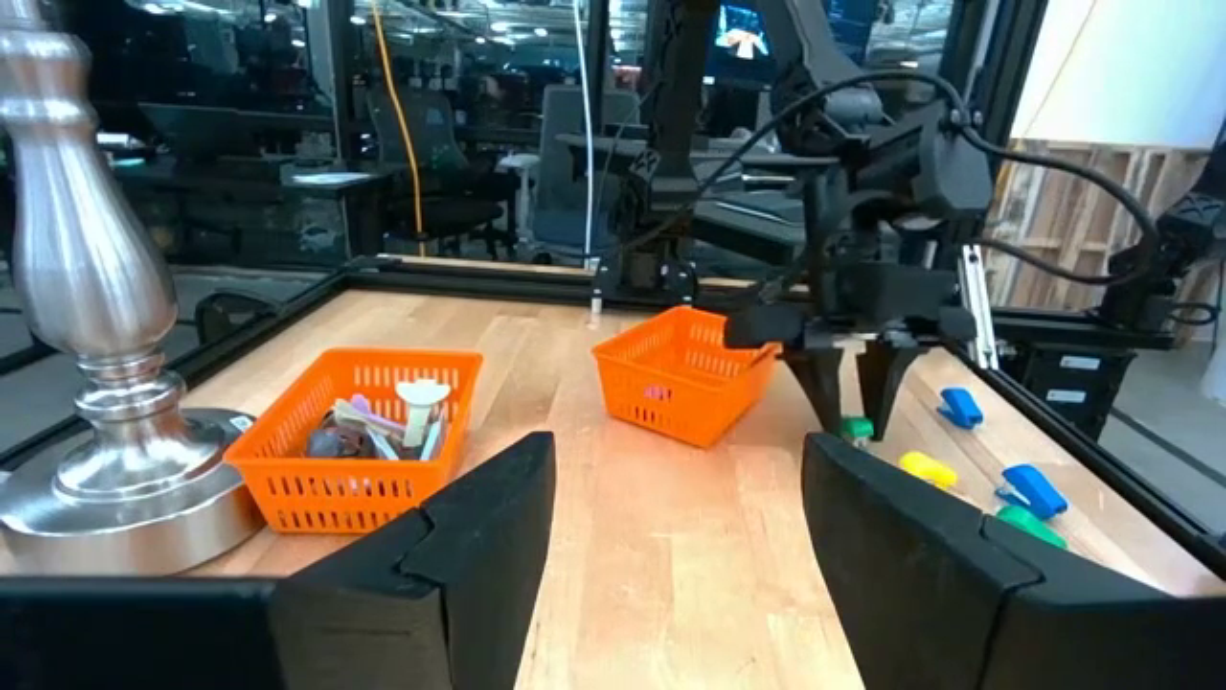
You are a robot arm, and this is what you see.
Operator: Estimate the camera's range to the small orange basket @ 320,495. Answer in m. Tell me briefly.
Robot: 0.332m.
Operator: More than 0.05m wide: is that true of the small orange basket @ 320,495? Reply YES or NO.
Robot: YES.
